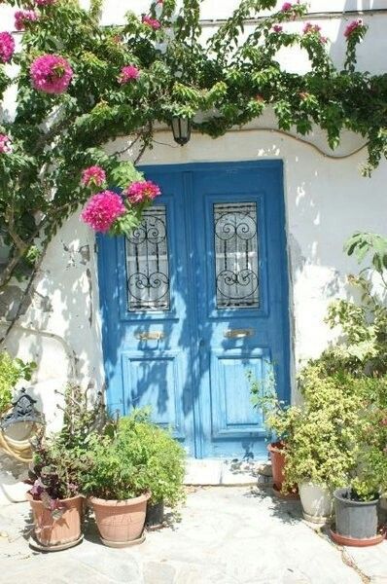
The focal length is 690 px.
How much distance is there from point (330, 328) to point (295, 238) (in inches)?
28.8

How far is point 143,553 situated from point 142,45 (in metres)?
3.58

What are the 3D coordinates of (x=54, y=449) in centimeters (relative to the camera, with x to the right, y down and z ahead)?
(-92, 104, 459)

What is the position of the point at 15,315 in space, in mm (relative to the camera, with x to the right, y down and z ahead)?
(-1401, 187, 5422)

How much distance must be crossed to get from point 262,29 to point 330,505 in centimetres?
348

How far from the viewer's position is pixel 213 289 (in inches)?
219

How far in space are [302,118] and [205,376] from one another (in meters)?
2.16

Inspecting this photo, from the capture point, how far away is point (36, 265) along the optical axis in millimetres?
5371

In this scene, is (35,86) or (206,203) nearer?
(35,86)

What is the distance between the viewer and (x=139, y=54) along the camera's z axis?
515 cm

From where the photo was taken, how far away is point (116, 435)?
4727 mm

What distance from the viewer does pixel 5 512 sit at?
5102 millimetres

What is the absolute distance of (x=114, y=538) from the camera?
4.50m

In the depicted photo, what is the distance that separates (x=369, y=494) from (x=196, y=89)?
307cm

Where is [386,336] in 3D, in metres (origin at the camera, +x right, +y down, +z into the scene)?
(1.41, 0.32, 5.04)

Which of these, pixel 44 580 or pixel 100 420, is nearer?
pixel 44 580

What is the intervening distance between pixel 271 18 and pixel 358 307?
7.23 feet

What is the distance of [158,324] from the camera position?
18.5 ft

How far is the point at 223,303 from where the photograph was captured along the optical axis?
5605mm

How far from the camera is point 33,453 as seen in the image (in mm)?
4695

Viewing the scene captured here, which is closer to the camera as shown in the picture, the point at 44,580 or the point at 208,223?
the point at 44,580
